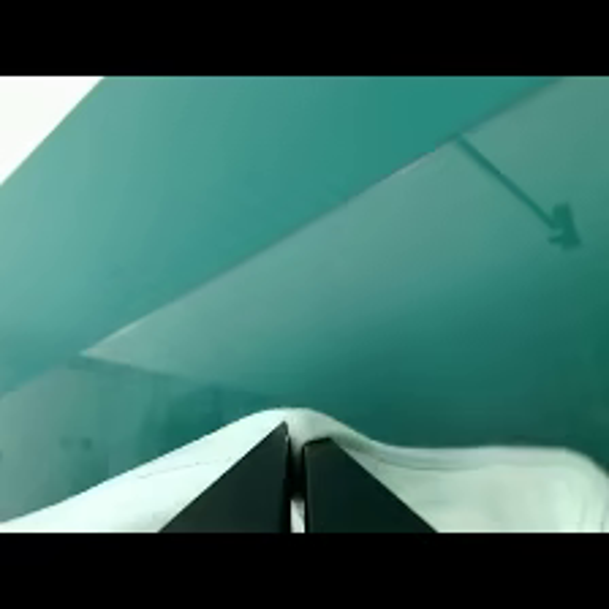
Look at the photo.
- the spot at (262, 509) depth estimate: 0.116 meters.
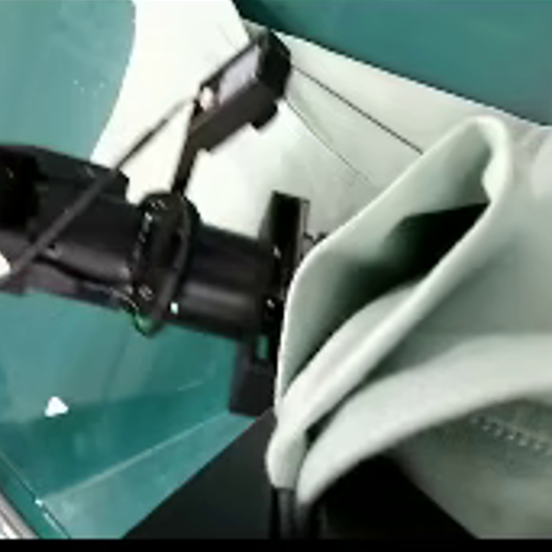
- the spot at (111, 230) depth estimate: 0.371 meters.
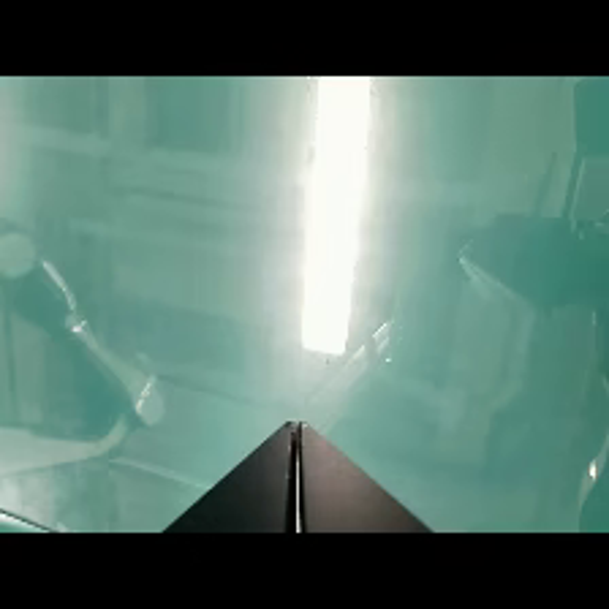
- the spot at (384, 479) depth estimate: 0.308 meters.
